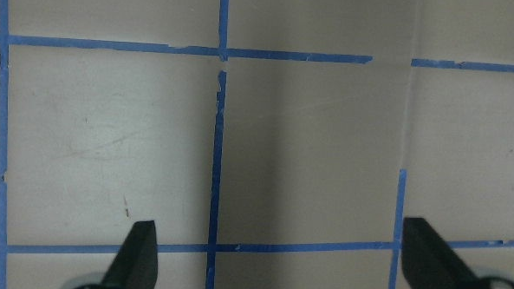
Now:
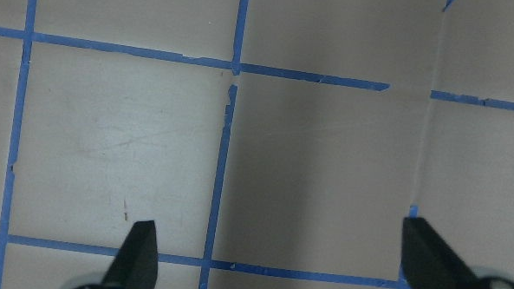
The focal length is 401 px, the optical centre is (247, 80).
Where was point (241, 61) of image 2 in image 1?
[228, 46]
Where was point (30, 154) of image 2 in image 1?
[21, 162]
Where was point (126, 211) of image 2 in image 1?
[126, 207]
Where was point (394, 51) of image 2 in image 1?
[375, 24]
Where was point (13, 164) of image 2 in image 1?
[4, 174]
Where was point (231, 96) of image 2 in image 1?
[222, 83]
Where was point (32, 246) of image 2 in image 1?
[33, 254]
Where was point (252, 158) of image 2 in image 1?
[247, 141]
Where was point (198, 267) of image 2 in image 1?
[204, 253]
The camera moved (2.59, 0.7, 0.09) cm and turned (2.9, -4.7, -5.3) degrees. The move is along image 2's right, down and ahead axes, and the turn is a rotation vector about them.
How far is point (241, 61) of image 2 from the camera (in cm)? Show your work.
Match in image 1: (228, 46)
Lens distortion: small
With the camera's turn undone = (228, 46) rotated by (-2.9, 4.7, 5.3) degrees = (263, 66)
Parallax in x = 263 − 241 = 22 px
Pixels from centre = 263 − 247 = 16 px
Depth = (focal length × move right − pixels from centre × move ahead) / parallax = (401 × 2.59 − 16 × 0.09) / 22 = (1038.59 − 1.44) / 22 = 1037.15 / 22 = 47.1 cm
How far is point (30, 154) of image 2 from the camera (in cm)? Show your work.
Match in image 1: (21, 162)
Lens distortion: small
With the camera's turn undone = (21, 162) rotated by (-2.9, 4.7, 5.3) degrees = (53, 160)
Parallax in x = 53 − 30 = 23 px
Pixels from centre = 53 − 247 = -194 px
Depth = (focal length × move right − pixels from centre × move ahead) / parallax = (401 × 2.59 − (-194) × 0.09) / 23 = (1038.59 − (-17.46)) / 23 = 1056.05 / 23 = 45.9 cm
